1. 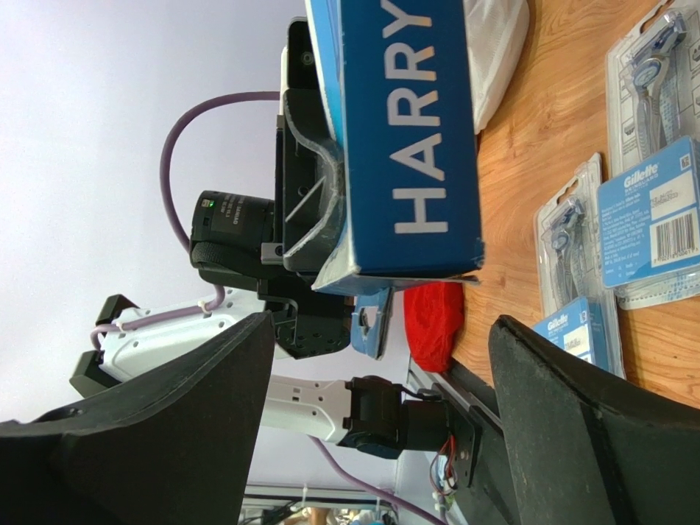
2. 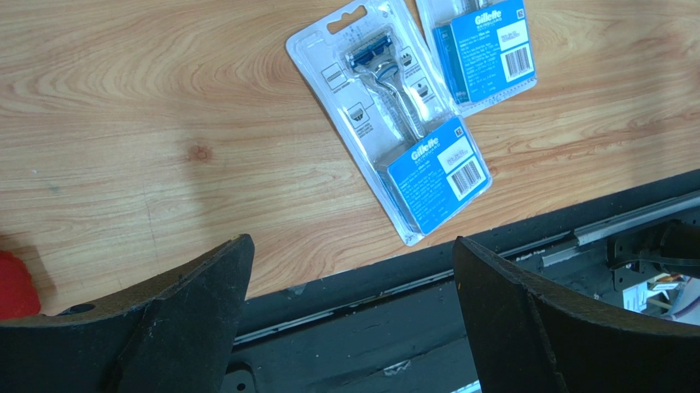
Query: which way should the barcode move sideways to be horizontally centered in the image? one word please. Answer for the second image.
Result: left
